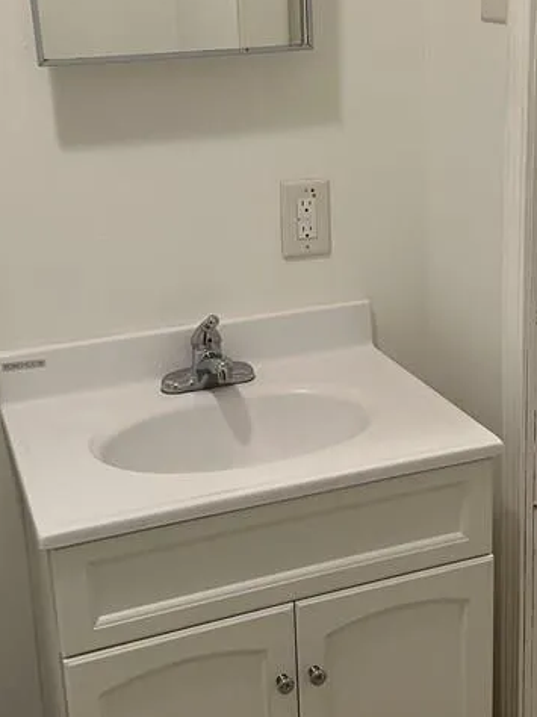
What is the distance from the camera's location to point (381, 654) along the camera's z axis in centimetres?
164

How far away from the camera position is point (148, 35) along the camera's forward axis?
5.58 feet

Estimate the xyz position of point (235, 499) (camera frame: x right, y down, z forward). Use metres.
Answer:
(-0.04, 0.18, 1.47)

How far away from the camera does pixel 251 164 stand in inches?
73.7

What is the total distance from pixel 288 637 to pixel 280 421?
38cm

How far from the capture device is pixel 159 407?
1.79 metres

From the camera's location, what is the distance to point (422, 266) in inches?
79.6

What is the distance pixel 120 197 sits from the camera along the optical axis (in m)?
1.82

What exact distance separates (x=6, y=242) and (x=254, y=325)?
16.8 inches

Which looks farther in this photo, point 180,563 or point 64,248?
point 64,248

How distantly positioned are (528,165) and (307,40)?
425mm

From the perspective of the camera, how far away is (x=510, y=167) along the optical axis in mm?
1649

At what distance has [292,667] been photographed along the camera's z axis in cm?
158

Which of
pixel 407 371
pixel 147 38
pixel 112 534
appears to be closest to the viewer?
pixel 112 534

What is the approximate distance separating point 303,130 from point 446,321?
0.41 m

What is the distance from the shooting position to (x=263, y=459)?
182 centimetres

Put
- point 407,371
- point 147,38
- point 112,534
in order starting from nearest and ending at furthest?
1. point 112,534
2. point 147,38
3. point 407,371

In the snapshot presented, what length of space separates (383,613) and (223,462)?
14.0 inches

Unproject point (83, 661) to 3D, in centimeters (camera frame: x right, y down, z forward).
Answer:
(-23, 38, 147)

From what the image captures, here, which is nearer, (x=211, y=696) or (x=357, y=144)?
(x=211, y=696)

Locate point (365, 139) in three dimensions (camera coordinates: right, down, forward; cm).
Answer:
(16, -37, 192)

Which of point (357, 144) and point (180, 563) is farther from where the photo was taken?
point (357, 144)

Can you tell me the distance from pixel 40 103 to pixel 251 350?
53cm
